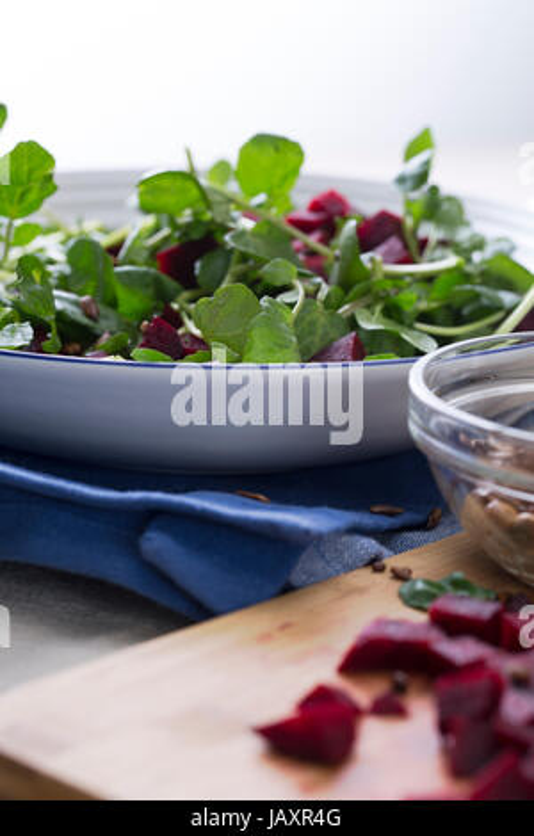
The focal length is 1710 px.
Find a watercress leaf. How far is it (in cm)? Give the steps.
Pixel: (396, 329)
Edge pixels: (355, 313), (436, 347)
Apparent size = √((436 - 355)² + (347 - 313)²) = 88 px
Real size ≈ 2.8 cm
Distance = focal length × real size / apparent size = 1710 × 2.8 / 88 = 54.4 cm
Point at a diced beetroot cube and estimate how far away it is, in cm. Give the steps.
Pixel: (392, 646)
Edge pixels: (342, 660), (442, 635)
Apparent size = √((442 - 342)² + (660 - 635)²) = 103 px
Real size ≈ 2.5 cm
Distance = focal length × real size / apparent size = 1710 × 2.5 / 103 = 41.5 cm
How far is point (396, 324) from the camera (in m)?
0.553
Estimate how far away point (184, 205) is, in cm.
59.8
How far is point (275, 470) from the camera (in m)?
0.512
